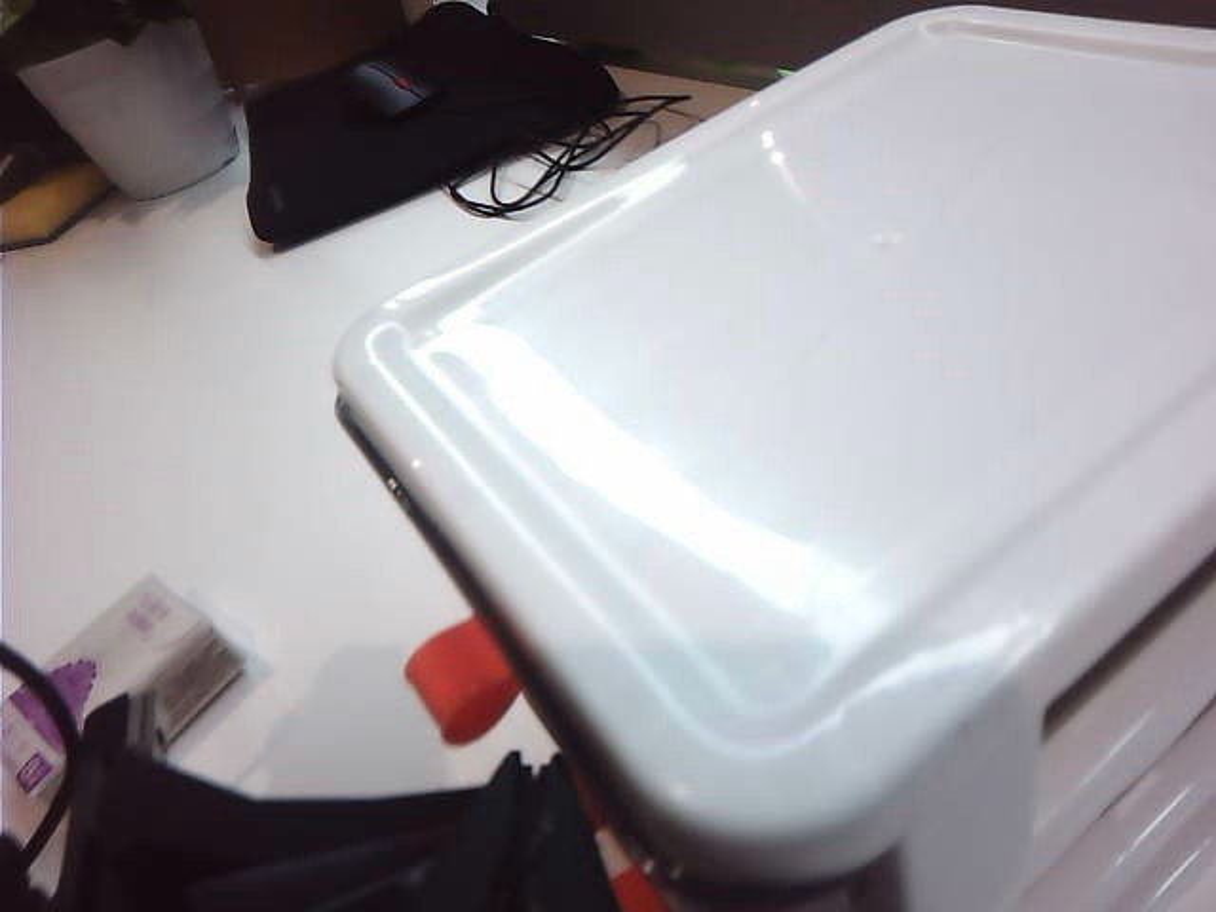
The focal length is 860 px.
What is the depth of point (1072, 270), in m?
0.12
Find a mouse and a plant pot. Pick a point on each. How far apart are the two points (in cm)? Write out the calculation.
Mouse: pixel (386, 90), depth: about 71.6 cm
Plant pot: pixel (141, 103), depth: about 74.6 cm
Offset in the image plane: about 21.9 cm
Depth offset = 74.6 - 71.6 = 3.0 cm
Distance = sqrt(offset in the image plane^2 + depth offset^2) = sqrt(21.9^2 + 3.0^2) = 22.1 cm
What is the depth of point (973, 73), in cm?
18.0
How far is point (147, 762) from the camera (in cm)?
16.7
